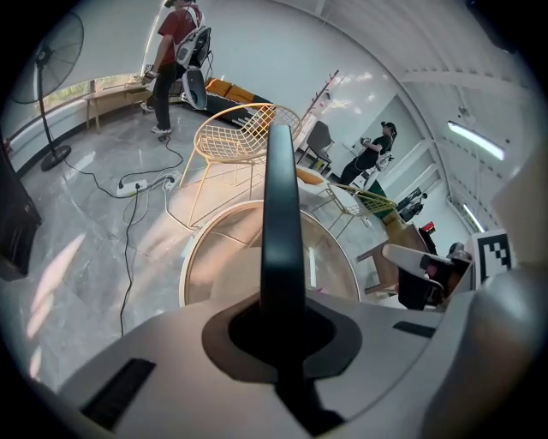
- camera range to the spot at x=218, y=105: 1.70 m
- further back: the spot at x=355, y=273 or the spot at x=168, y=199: the spot at x=355, y=273
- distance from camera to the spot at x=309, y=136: 1.80 m
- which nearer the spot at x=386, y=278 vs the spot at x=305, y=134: the spot at x=386, y=278
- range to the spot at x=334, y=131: 2.31 m
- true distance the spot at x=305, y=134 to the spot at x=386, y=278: 2.67 m
